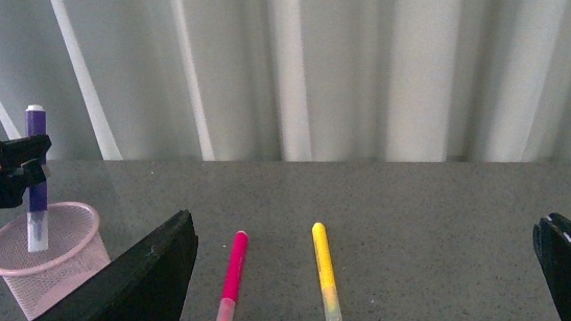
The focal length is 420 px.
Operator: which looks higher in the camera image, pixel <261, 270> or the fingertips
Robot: the fingertips
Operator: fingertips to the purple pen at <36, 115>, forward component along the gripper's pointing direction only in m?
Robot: about 0.241 metres
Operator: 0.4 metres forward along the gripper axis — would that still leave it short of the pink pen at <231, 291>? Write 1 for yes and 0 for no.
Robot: 0
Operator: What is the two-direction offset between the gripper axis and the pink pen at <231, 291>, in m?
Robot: left: 0.105 metres and down: 0.282 metres
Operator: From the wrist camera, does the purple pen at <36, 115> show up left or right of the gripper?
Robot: left
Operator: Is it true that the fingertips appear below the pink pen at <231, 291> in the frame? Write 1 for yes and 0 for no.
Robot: 0
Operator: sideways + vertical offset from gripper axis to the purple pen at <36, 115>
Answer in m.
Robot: left: 0.261 metres and down: 0.098 metres
